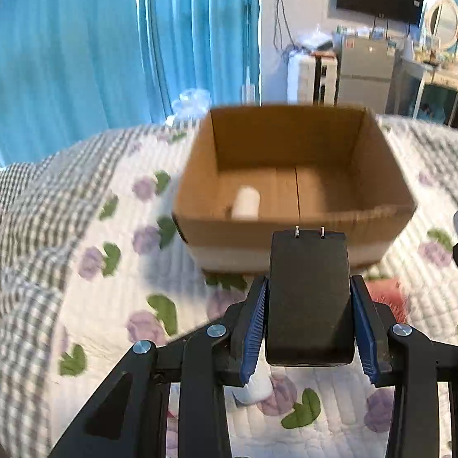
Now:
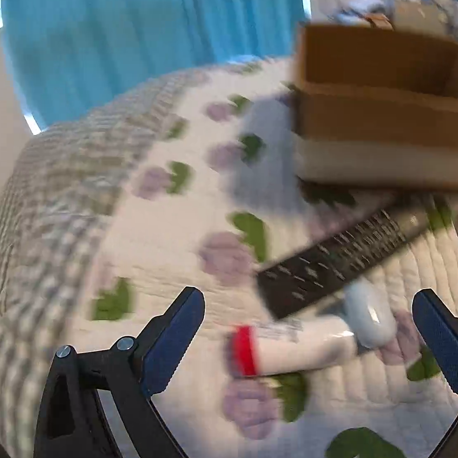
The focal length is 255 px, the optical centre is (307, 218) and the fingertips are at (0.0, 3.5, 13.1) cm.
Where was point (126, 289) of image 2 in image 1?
[81, 353]
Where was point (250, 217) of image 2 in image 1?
[163, 298]
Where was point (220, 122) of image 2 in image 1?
[144, 201]
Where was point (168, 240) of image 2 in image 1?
[104, 315]
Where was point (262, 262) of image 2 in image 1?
[171, 335]
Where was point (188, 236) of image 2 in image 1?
[117, 312]
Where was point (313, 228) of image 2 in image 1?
[210, 308]
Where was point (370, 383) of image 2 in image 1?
[253, 426]
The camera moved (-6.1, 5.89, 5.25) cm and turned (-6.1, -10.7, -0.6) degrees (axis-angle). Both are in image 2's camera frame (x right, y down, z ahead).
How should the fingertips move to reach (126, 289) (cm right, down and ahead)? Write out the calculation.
In image 1: (81, 353)
Lens distortion: too large to triangulate
Estimated depth ≈ 13.8 cm
Right of the camera ≈ -12.5 cm
Down from the camera ≈ 4.9 cm
Offset = (right, down, depth) - fingertips = (-12.5, 4.9, 13.8) - (0.0, 3.5, 13.1) = (-12.5, 1.4, 0.7) cm
Between the fingers? no
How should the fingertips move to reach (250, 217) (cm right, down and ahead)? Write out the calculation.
In image 1: (163, 298)
Lens distortion: too large to triangulate
Estimated depth ≈ 21.1 cm
Right of the camera = (x - centre x) × depth / focal length = (250 - 307) × 21.1 / 255 = -4.7 cm
Down from the camera = (y - centre y) × depth / focal length = (217 - 218) × 21.1 / 255 = -0.1 cm
Offset = (right, down, depth) - fingertips = (-4.7, -0.1, 21.1) - (0.0, 3.5, 13.1) = (-4.7, -3.6, 8.0) cm
Between the fingers? no
